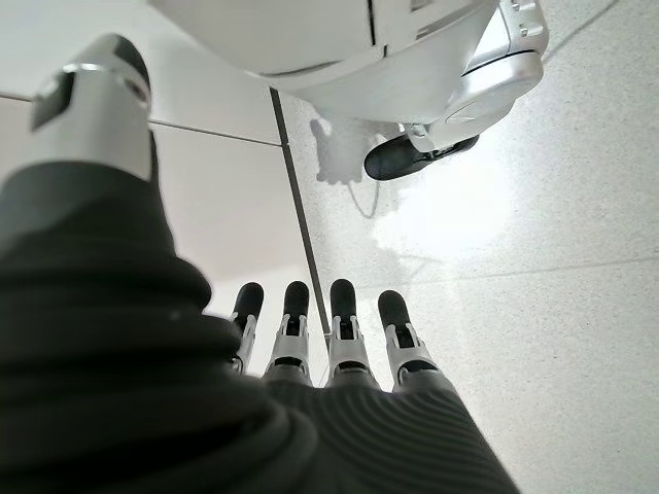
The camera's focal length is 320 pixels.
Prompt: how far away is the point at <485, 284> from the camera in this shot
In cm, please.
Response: 59.6 cm

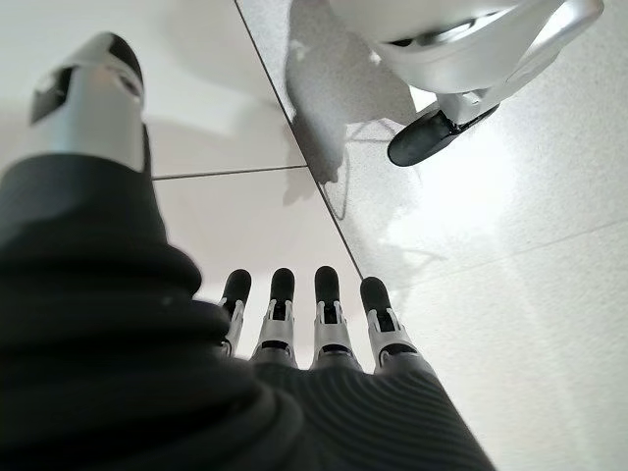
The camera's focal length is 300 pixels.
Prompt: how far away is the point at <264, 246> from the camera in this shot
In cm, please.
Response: 30.1 cm

